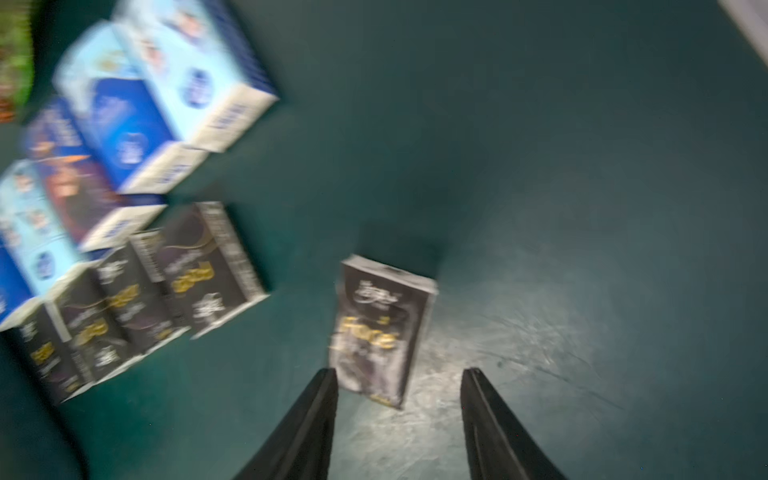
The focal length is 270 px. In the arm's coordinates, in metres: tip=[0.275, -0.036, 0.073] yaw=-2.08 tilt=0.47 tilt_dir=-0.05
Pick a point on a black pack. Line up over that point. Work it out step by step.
Black pack: pixel (385, 297)
Spot straight below the gripper: (403, 348)
Gap right in the image ≈ -0.009 m
Gap up in the image ≈ 0.022 m
Image right, in the arm's axes = (cos(yaw), sin(yaw)) = (cos(-2.08), sin(-2.08)) = (-0.487, -0.873)
Image up, in the arm's axes = (-sin(yaw), cos(yaw)) = (0.873, -0.487)
Move = gap right * image right + gap up * image up = -0.009 * (-0.487, -0.873) + 0.022 * (0.873, -0.487) = (0.024, -0.003) m
New position = tip + move = (0.275, -0.036) + (0.024, -0.003) = (0.299, -0.039) m
Distance to move = sqrt(0.024^2 + (-0.003)^2) = 0.024 m
Lined up to begin with (within 0.02 m)? 0.024 >= 0.02, so no
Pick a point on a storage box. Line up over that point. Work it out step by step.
Storage box: pixel (212, 89)
Spot straight below the gripper: (403, 348)
Gap right in the image ≈ -0.099 m
Gap up in the image ≈ 0.119 m
Image right, in the arm's axes = (cos(yaw), sin(yaw)) = (cos(-2.08), sin(-2.08)) = (-0.487, -0.873)
Image up, in the arm's axes = (-sin(yaw), cos(yaw)) = (0.873, -0.487)
Move = gap right * image right + gap up * image up = -0.099 * (-0.487, -0.873) + 0.119 * (0.873, -0.487) = (0.152, 0.028) m
New position = tip + move = (0.275, -0.036) + (0.152, 0.028) = (0.427, -0.008) m
Distance to move = sqrt(0.152^2 + 0.028^2) = 0.155 m
Lined up to begin with (within 0.02 m)? 0.155 >= 0.02, so no
